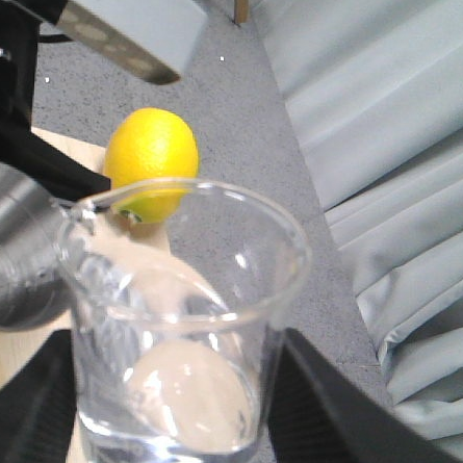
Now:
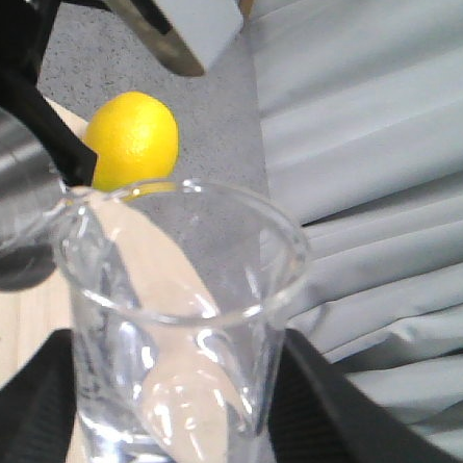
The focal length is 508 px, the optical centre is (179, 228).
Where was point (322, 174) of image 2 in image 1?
[358, 140]
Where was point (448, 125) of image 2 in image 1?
out of view
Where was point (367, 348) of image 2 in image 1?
[447, 306]
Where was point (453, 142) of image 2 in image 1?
out of view
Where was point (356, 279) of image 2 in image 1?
[419, 238]
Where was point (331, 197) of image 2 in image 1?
[373, 161]
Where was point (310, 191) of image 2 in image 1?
[350, 161]
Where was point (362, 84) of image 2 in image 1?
[380, 39]
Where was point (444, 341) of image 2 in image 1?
out of view
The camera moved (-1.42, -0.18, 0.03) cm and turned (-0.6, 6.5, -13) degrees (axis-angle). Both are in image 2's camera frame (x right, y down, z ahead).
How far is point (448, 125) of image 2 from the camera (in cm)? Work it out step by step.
In image 1: out of view, so can't triangulate
Depth by eye ≈ 60.4 cm
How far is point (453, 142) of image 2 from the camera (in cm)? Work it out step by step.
In image 1: out of view, so can't triangulate
Depth by eye ≈ 59.7 cm
